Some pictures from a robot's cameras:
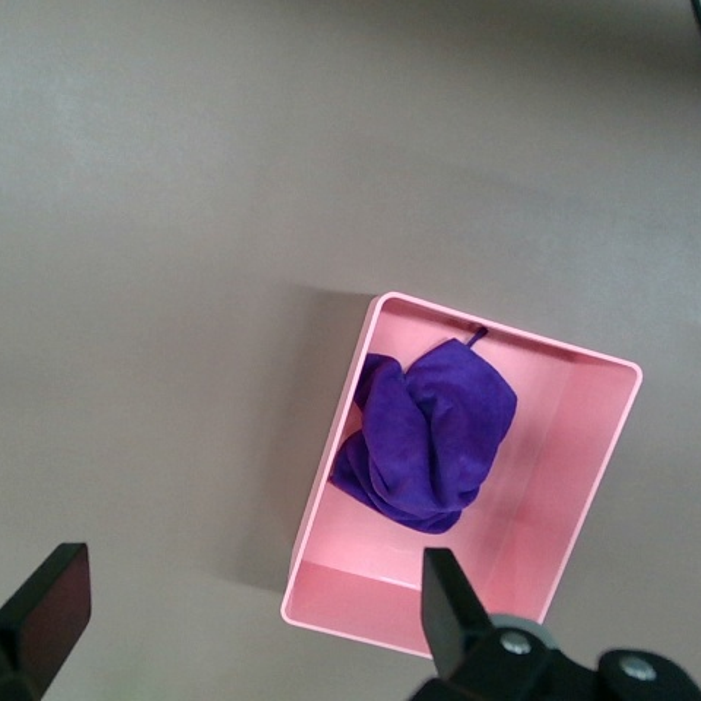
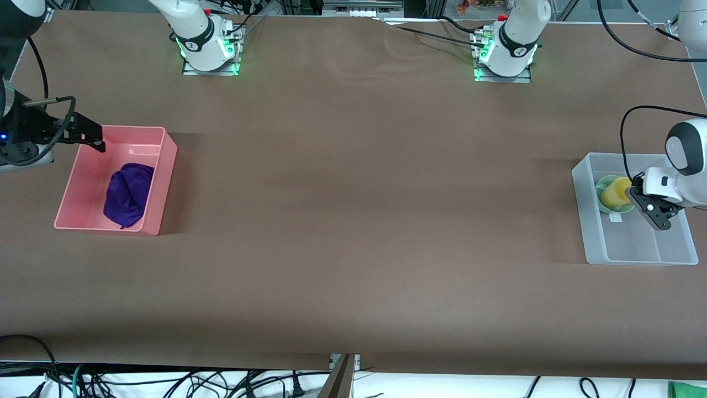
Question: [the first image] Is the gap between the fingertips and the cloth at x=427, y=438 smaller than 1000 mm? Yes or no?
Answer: yes

